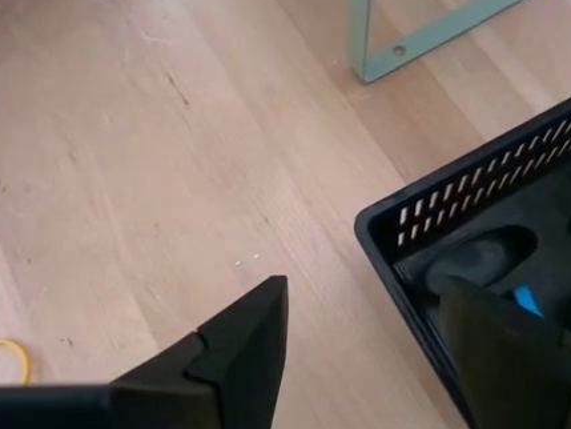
Query: The black basket at column 491, row 204 closer than 0.3 metres to the lens? Yes or no?
Result: Yes
Query: Depth estimate for the surface at column 214, row 231, please.
Result: From where the picture was taken, the surface at column 214, row 231 is about 0.218 metres away.
Query: Which object has the greater depth, the surface at column 502, row 88 or the surface at column 377, row 343?
Result: Out of the surface at column 502, row 88 and the surface at column 377, row 343, the one further from the camera is the surface at column 502, row 88.
Query: Which is nearer in depth, the surface at column 5, row 348 or the surface at column 423, row 336?
Result: In the comparison between the surface at column 5, row 348 and the surface at column 423, row 336, the closer to the camera is the surface at column 423, row 336.
Query: What is the depth value of the surface at column 41, row 169?
Result: The range from the camera to the surface at column 41, row 169 is 0.239 metres.
Query: What distance separates the surface at column 349, row 307 from the camera?
Result: The range from the camera to the surface at column 349, row 307 is 0.199 metres.
